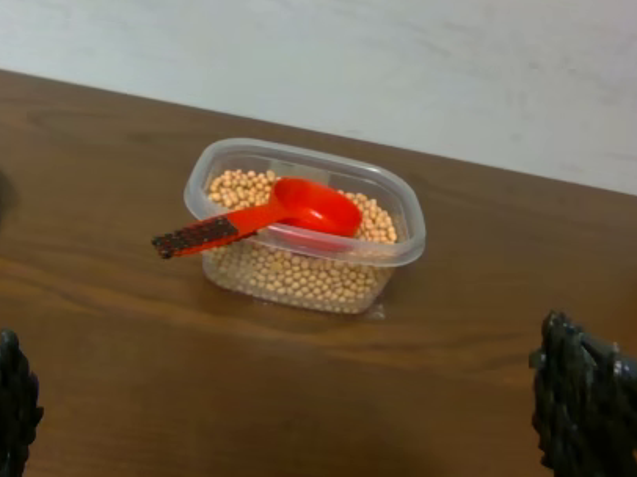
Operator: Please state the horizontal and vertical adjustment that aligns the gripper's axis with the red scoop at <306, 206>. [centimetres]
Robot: It's 2.1 centimetres to the right and 7.9 centimetres down in the gripper's frame.
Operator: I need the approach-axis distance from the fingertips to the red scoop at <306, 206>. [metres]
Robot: That'd be 0.243 metres.
